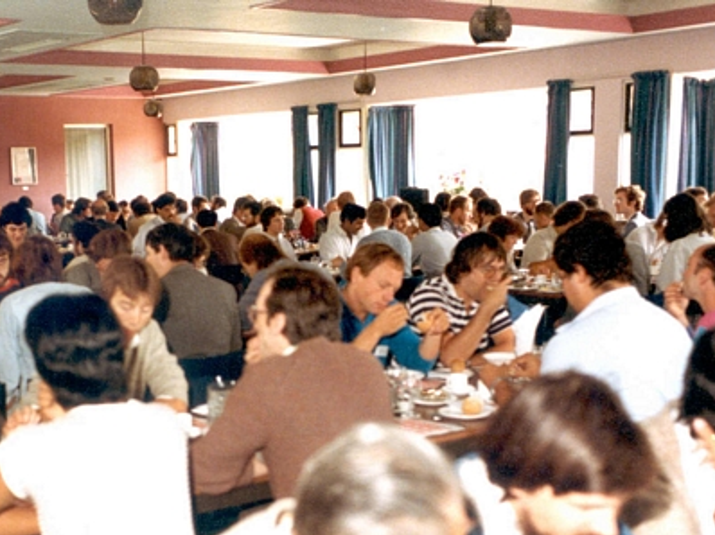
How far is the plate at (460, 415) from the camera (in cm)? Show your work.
Edges: (438, 410), (493, 413)
True size ≈ 18.9 cm
Size in pixels = √((493 - 438)² + (413 - 410)²) = 55 px
Focal length ≈ 1000 px
Distance = focal length · true size / size in pixels = 1000 · 18.9 / 55 = 343.6 cm
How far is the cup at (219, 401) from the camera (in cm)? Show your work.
Edges: (229, 379), (210, 422)
True size ≈ 14.9 cm
Size in pixels = √((229 - 210)² + (422 - 379)²) = 47 px
Distance = focal length · true size / size in pixels = 1000 · 14.9 / 47 = 317.0 cm
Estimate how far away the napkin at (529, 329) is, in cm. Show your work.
Edges: (533, 306), (520, 355)
True size ≈ 22.2 cm
Size in pixels = √((533 - 520)² + (355 - 306)²) = 51 px
Distance = focal length · true size / size in pixels = 1000 · 22.2 / 51 = 435.3 cm
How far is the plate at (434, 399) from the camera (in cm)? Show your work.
Edges: (415, 398), (449, 398)
True size ≈ 12.2 cm
Size in pixels = 449 - 415 = 34 px
Distance = focal length · true size / size in pixels = 1000 · 12.2 / 34 = 358.8 cm
